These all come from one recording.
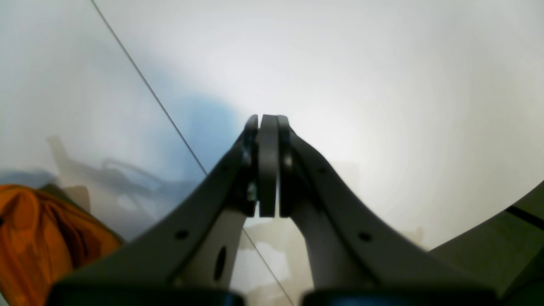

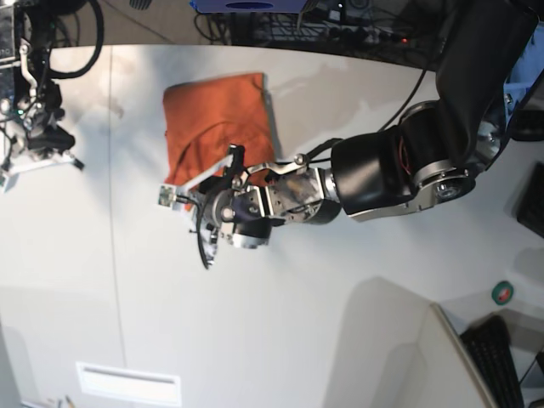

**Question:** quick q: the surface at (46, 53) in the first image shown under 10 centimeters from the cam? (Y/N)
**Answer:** N

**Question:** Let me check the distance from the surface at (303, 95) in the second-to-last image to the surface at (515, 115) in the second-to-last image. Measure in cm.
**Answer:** That's roughly 18.6 centimeters.

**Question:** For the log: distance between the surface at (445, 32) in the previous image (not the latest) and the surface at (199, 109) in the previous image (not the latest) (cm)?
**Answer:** Best guess: 21.5 centimeters.

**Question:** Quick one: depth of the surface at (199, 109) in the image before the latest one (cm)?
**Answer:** The depth is 20.1 centimeters.

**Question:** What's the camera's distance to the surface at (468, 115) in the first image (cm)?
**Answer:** 20.0 centimeters from the camera.

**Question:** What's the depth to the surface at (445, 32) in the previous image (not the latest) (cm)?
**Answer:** 19.2 centimeters from the camera.

